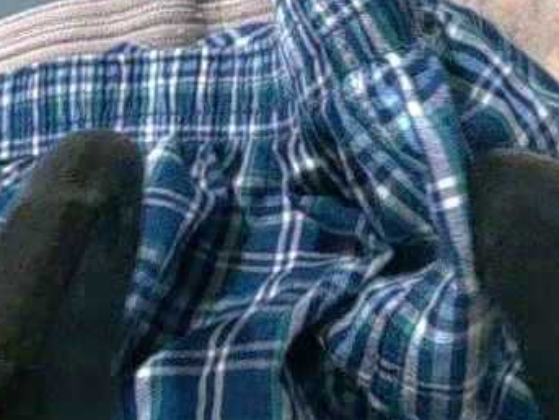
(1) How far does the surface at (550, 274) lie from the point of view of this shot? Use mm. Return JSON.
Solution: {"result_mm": 79}
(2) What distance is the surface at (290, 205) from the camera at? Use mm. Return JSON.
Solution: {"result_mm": 135}
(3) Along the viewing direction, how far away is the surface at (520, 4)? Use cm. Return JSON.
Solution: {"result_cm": 89}
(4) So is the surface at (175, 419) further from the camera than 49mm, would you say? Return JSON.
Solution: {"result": true}
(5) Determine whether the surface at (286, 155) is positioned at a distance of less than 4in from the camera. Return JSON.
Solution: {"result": false}
